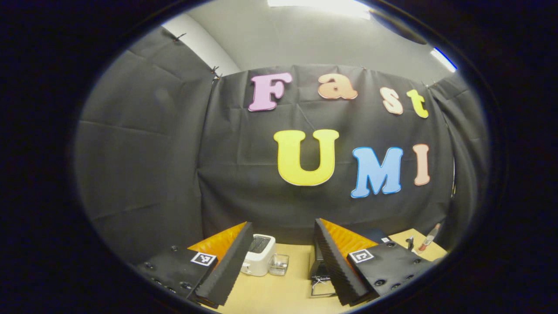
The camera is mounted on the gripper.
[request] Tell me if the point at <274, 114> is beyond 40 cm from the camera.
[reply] Yes
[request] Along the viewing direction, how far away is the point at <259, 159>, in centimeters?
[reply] 78.2 cm
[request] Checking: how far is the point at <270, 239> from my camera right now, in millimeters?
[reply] 568 mm
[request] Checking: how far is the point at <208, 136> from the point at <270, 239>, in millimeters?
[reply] 777 mm
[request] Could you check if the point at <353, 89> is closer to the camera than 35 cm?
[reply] No
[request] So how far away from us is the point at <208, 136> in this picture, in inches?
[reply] 32.0 in
